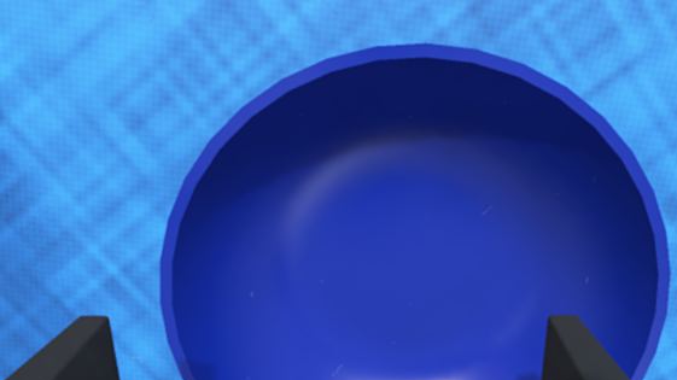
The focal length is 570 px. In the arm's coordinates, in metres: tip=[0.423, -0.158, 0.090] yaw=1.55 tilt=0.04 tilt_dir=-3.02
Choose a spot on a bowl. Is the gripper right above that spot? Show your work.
Bowl: pixel (406, 247)
Where the gripper would land: (350, 250)
Error right in the image ~ 0.017 m
Error up in the image ~ 0.000 m
Image right, in the arm's axes = (cos(yaw), sin(yaw)) = (cos(1.55), sin(1.55)) = (0.021, 1.000)
Image up, in the arm's axes = (-sin(yaw), cos(yaw)) = (-1.000, 0.021)
Move = error right * image right + error up * image up = 0.017 * (0.021, 1.000) + 0.000 * (-1.000, 0.021) = (0.000, 0.017) m
Target = tip + move = (0.423, -0.158) + (0.000, 0.017) = (0.423, -0.141) m
Length of the move = sqrt(0.000**2 + 0.017**2) = 0.017 m
Lined up (within 0.02 m)? 0.017 < 0.02, so yes
